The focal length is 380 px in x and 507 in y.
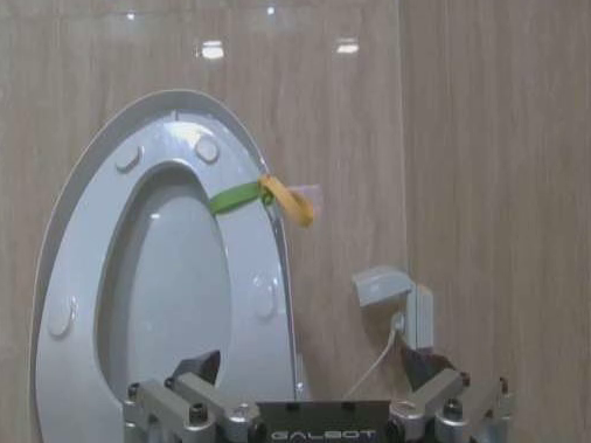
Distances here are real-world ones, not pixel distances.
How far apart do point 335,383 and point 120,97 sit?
727mm

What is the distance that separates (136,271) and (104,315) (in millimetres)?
73

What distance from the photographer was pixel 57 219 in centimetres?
59.0

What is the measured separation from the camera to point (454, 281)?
0.682 m

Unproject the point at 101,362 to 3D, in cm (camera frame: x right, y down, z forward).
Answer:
(-28.7, 15.7, 54.9)

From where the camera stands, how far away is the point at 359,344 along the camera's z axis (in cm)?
91.9

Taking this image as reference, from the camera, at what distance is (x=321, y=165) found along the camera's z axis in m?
0.929

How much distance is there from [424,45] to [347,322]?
0.498 m

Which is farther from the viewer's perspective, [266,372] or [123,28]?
[123,28]

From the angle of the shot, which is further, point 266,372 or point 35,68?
point 35,68

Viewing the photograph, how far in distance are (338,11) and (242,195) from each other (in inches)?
20.28

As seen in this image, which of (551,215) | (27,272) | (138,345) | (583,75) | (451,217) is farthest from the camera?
(27,272)

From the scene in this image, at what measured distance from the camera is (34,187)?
892 mm

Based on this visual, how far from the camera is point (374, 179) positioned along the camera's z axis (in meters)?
0.934

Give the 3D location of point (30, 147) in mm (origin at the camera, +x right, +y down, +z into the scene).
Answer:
(-622, -129, 891)

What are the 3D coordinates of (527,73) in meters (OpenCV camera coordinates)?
(0.291, -0.139, 0.472)

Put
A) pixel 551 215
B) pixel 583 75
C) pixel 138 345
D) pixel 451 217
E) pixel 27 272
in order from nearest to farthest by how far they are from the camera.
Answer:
pixel 583 75 < pixel 551 215 < pixel 138 345 < pixel 451 217 < pixel 27 272

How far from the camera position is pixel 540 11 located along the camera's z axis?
1.478 ft

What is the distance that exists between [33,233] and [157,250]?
47.0cm

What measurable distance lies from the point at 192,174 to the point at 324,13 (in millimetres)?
492

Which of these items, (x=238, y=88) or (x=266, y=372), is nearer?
(x=266, y=372)

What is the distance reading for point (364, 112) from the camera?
931 millimetres

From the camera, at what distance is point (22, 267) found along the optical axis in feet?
2.913
